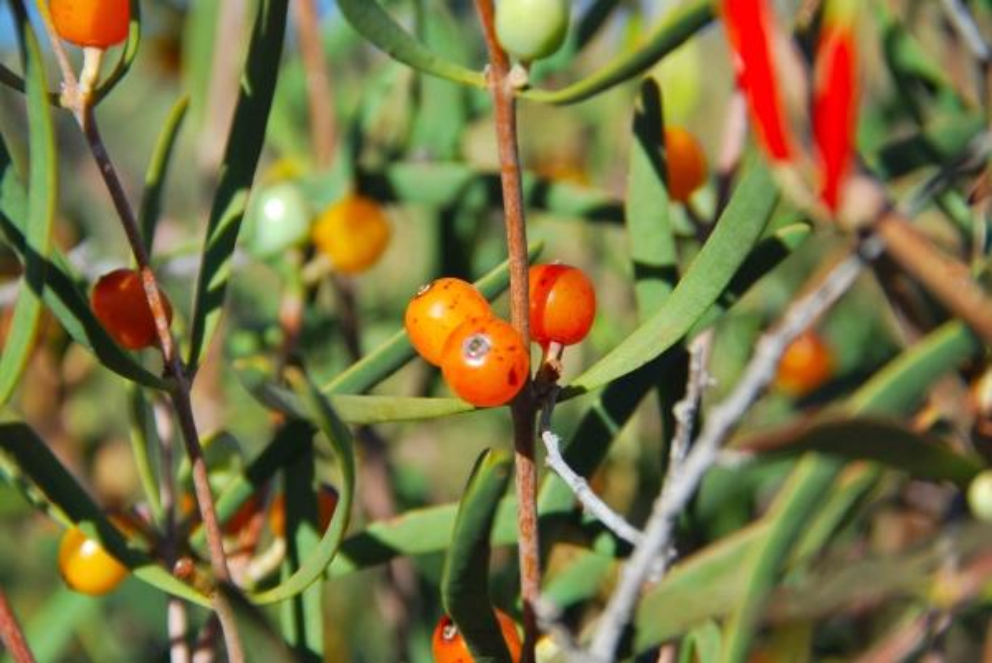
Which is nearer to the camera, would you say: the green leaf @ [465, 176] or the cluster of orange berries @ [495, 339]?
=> cluster of orange berries
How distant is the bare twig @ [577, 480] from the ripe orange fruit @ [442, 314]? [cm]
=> 1.8
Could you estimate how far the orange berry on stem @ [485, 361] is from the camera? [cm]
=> 11.5
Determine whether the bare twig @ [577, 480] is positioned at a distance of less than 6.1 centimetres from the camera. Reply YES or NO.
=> NO.
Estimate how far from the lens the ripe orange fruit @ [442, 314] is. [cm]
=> 12.3
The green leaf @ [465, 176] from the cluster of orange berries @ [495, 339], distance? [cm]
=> 6.6
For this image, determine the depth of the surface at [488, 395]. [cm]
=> 11.7
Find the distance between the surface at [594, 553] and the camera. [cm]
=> 15.1
